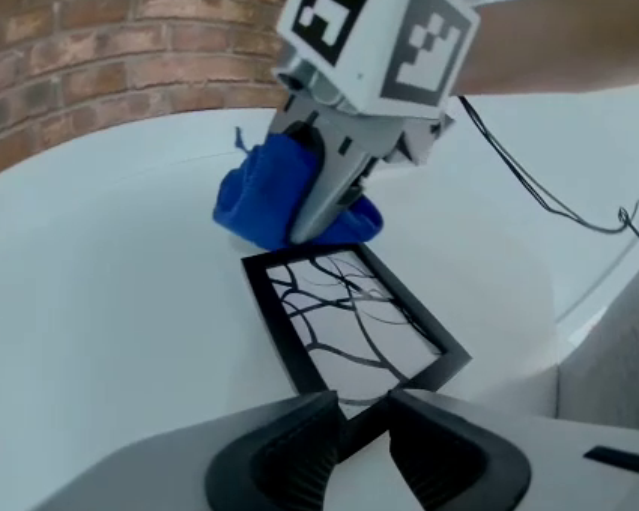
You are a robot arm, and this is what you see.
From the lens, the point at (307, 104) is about 14.7 cm away.
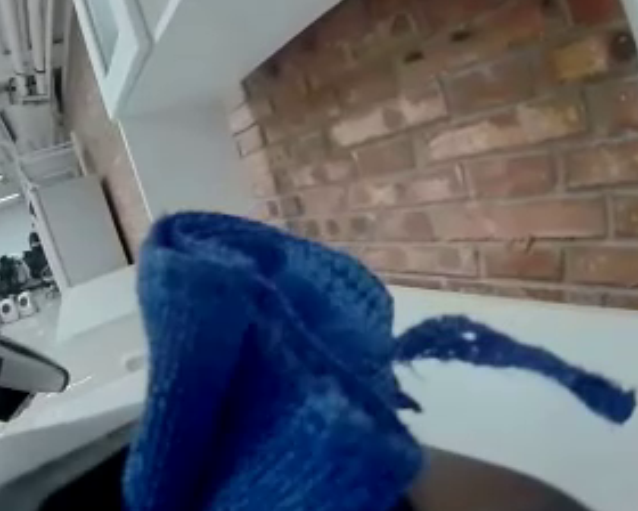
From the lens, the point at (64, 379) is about 25.8 cm away.
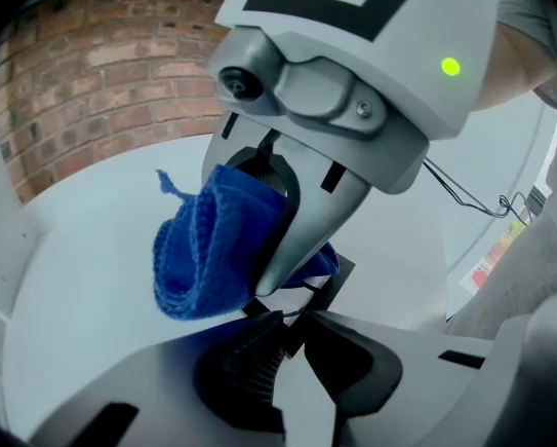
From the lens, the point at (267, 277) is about 10.7 cm away.
